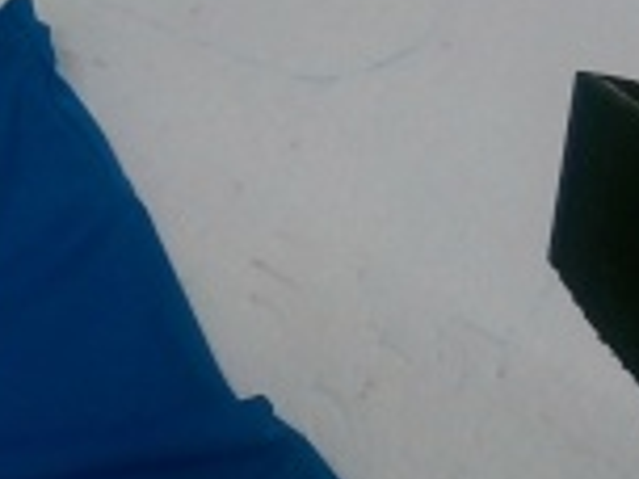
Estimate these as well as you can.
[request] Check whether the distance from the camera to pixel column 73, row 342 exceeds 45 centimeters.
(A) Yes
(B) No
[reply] B
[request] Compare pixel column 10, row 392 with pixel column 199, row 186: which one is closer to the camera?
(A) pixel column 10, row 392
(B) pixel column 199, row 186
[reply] A
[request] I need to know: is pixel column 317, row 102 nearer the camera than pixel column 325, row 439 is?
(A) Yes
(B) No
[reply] B
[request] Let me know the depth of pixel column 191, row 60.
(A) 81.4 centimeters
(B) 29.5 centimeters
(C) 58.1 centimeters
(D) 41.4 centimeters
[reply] B
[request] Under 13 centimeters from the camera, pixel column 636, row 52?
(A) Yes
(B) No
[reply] B
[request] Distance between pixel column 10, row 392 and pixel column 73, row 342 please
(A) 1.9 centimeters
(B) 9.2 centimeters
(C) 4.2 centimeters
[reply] A
